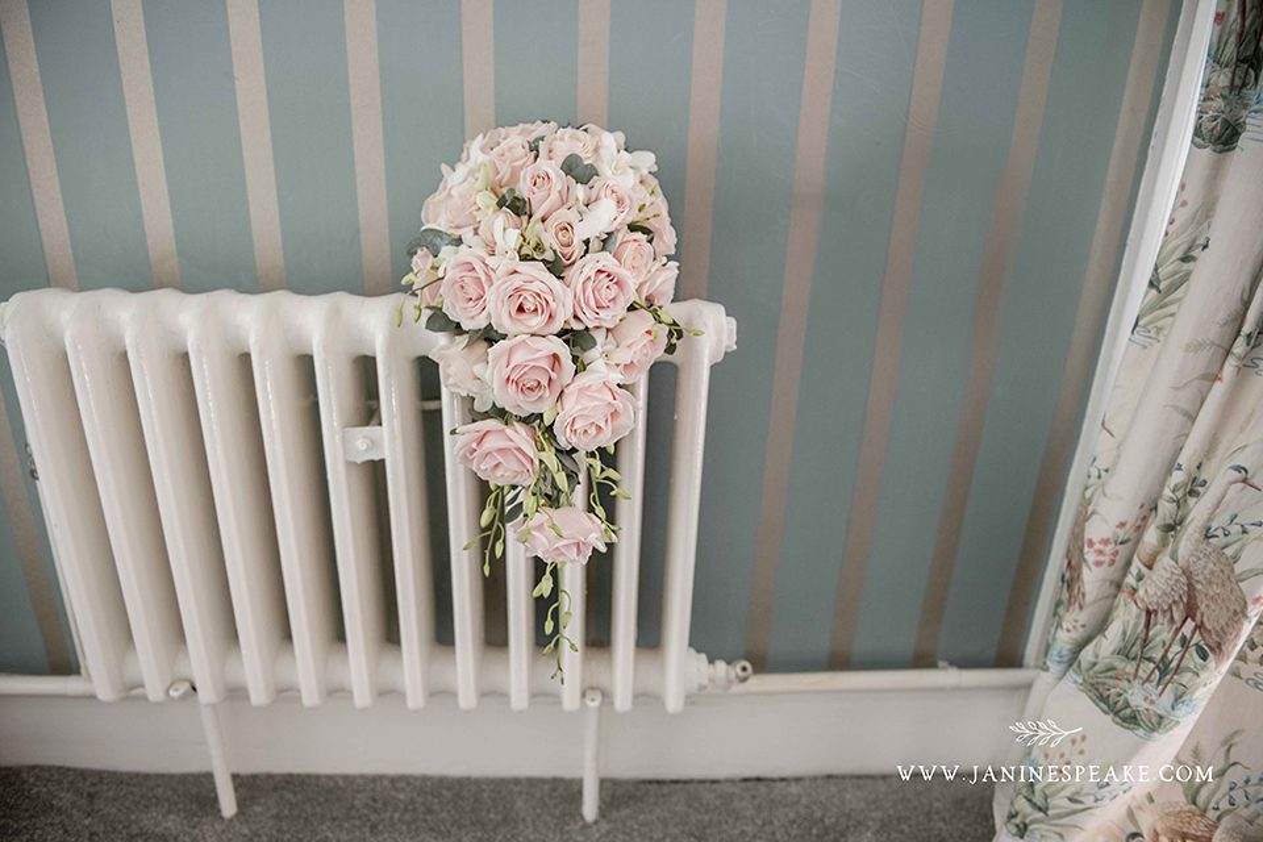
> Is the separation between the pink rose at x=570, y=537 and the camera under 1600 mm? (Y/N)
Y
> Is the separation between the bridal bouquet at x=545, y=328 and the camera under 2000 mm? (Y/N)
Y
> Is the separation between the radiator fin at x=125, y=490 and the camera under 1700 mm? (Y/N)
Y
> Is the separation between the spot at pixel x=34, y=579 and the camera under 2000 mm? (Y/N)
Y
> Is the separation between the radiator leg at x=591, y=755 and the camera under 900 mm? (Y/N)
N
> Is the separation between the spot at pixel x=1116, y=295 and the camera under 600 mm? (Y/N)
N
